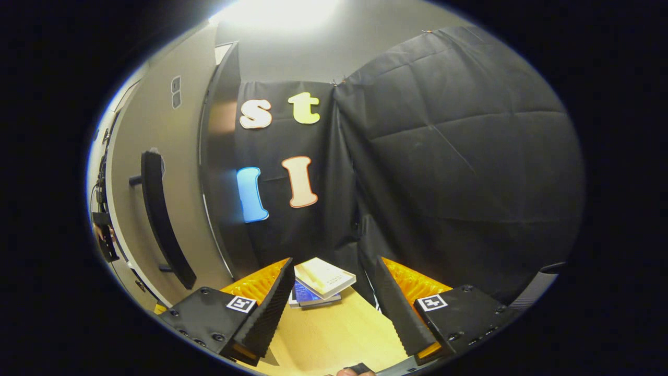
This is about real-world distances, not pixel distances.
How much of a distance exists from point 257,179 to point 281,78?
81.9 centimetres

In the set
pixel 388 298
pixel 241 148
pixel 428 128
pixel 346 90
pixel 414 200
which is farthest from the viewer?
pixel 346 90

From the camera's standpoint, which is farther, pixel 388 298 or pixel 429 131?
pixel 429 131

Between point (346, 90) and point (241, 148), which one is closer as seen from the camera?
point (241, 148)

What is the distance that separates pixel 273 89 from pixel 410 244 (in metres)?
1.23

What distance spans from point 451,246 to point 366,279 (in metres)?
0.61

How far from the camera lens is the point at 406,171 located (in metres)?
0.58

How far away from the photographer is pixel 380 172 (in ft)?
2.41

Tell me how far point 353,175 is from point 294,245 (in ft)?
1.77

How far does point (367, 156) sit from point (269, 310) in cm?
78.7

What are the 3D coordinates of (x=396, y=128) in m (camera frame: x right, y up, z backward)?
(0.242, 0.284, -0.577)

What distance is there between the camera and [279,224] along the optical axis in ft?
2.60

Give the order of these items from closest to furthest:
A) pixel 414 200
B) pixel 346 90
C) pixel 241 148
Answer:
1. pixel 414 200
2. pixel 241 148
3. pixel 346 90

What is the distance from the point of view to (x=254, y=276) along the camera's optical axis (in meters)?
0.10

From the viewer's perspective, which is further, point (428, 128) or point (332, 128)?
point (332, 128)

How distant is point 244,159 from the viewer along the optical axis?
2.315 feet

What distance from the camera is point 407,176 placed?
1.935 feet

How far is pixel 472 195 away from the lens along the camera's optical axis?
38.6 cm

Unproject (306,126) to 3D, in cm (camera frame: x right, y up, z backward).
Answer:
(-16.3, 42.5, -86.9)

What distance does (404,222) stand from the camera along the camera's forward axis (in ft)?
2.18

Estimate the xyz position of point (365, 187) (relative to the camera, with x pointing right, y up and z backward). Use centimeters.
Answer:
(16.1, 2.5, -85.2)

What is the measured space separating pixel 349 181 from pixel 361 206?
16.9cm

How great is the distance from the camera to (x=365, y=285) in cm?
87.3
